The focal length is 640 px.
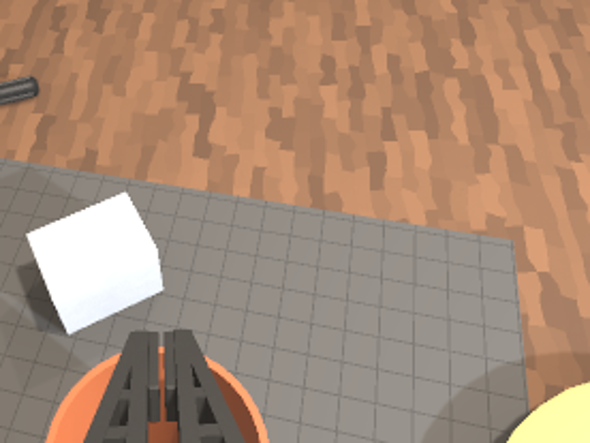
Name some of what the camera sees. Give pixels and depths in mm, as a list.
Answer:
- screwdriver (3, 93): 448 mm
- box (97, 262): 340 mm

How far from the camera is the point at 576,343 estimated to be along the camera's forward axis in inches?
15.97

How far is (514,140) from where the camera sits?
486 mm

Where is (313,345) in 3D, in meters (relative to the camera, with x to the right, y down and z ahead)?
(0.007, 0.070, 0.385)

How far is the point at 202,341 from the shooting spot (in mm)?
378

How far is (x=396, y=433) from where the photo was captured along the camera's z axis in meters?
0.365

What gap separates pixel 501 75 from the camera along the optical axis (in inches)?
20.49

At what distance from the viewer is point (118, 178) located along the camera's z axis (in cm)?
43.3

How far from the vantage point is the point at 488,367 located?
39.1cm

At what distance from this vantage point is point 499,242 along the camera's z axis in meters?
0.437
